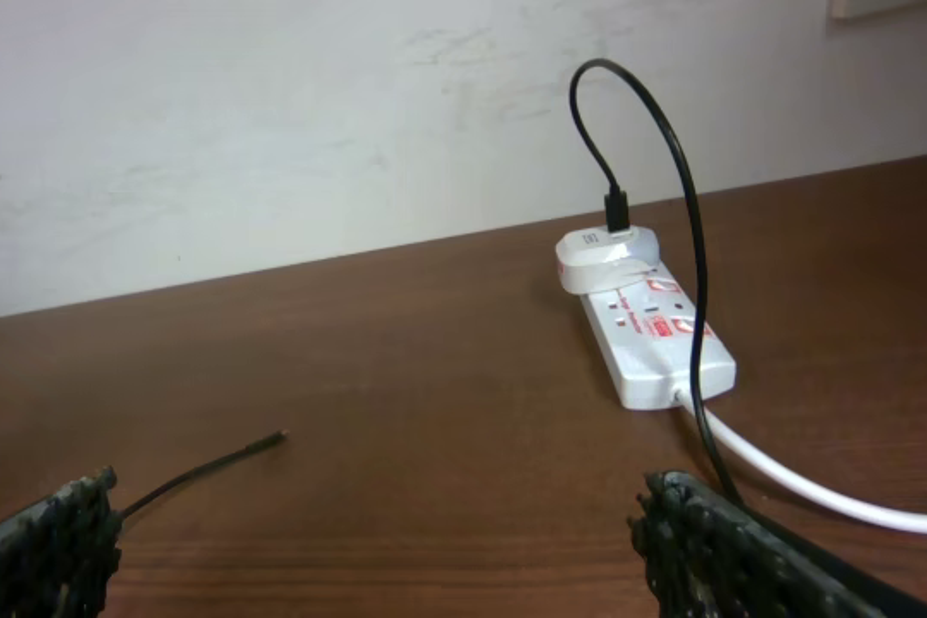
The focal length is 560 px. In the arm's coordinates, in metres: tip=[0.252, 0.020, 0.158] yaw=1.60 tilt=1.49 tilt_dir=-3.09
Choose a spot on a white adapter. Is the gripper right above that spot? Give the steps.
White adapter: at (605, 260)
Where the gripper would land: below the picture
Offset right in the picture ≈ 0.132 m
Offset up in the picture ≈ 0.296 m
Picture right, in the arm's axes = (cos(yaw), sin(yaw)) = (cos(1.60), sin(1.60)) = (-0.029, 1.000)
Picture up, in the arm's axes = (-sin(yaw), cos(yaw)) = (-1.000, -0.029)
Move = offset right × picture right + offset up × picture up = 0.132 × (-0.029, 1.000) + 0.296 × (-1.000, -0.029) = (-0.300, 0.123) m
Target = tip + move = (0.252, 0.020) + (-0.300, 0.123) = (-0.048, 0.143) m
Distance to move = √((-0.300)² + 0.123²) = 0.324 m
Lined up (within 0.02 m)? 0.324 ≥ 0.02, so no
